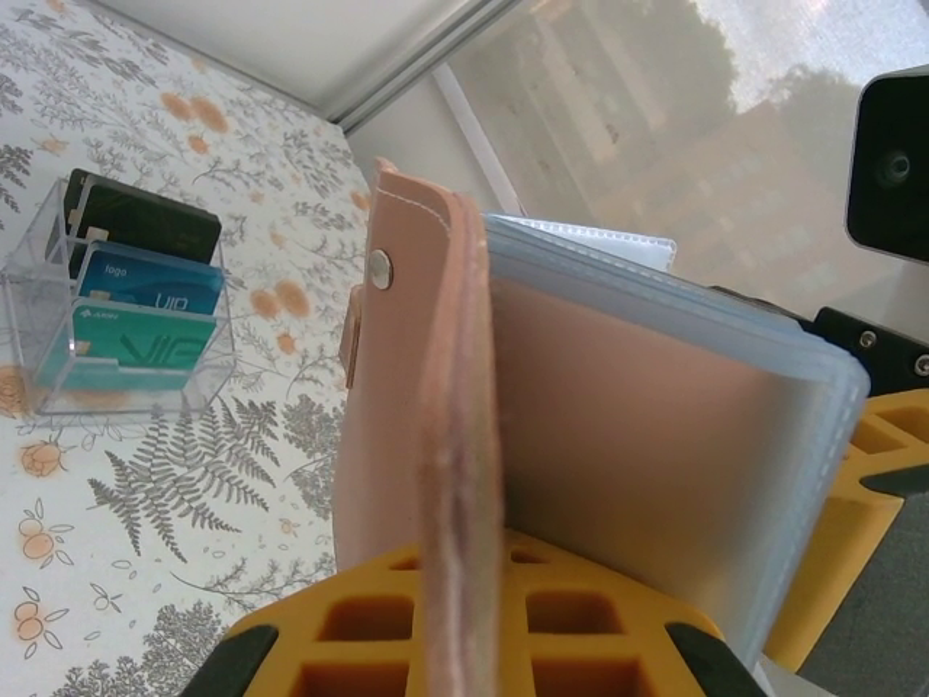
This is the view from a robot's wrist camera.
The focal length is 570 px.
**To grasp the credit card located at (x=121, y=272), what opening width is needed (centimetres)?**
3.1cm

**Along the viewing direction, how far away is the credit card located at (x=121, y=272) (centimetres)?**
Looks like 31.8cm.

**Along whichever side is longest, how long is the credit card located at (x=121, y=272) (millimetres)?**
Roughly 82mm at its longest.

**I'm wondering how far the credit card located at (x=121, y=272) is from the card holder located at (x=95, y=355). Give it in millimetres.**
It comes to 48mm.

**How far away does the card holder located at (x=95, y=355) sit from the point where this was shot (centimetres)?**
The card holder located at (x=95, y=355) sits about 31.1cm away.

